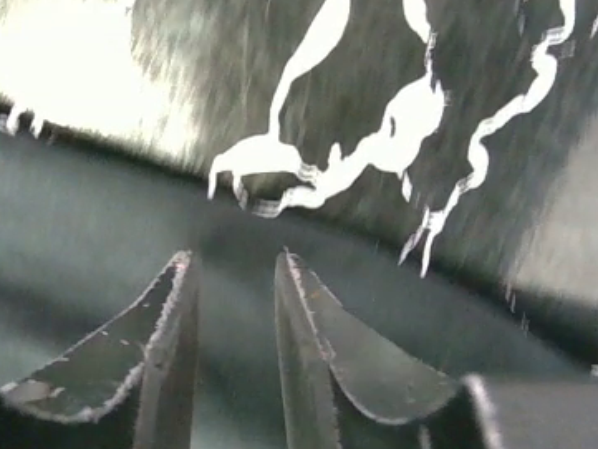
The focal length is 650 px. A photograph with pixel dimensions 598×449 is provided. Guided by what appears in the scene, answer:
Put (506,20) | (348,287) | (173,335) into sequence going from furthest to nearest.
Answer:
(348,287) → (506,20) → (173,335)

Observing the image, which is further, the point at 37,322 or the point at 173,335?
the point at 37,322

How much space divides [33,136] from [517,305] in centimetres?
12.6

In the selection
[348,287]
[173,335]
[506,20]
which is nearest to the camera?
[173,335]

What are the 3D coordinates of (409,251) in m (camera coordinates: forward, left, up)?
(0.160, -0.026, -0.006)

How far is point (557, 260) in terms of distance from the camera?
0.519 ft

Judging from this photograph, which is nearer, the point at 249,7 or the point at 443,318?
the point at 249,7

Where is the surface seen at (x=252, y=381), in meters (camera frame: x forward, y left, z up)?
(0.166, 0.012, -0.039)

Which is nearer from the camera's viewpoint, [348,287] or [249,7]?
[249,7]

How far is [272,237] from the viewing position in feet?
0.529

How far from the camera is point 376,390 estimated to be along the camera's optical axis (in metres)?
0.074

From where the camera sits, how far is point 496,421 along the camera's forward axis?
3.6 centimetres

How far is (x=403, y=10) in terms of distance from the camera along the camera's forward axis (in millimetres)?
138

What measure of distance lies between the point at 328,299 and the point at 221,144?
0.056 meters

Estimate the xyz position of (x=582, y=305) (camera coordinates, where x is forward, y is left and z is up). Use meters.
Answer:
(0.162, -0.067, -0.019)

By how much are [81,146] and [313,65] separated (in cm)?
6.1

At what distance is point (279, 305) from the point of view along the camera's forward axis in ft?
0.505

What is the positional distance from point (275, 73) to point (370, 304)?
0.200 feet

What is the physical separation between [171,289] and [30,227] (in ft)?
0.227

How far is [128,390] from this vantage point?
0.238 feet

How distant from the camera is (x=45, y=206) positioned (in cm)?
16.3

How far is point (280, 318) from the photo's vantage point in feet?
0.497

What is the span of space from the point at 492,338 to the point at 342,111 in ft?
0.221
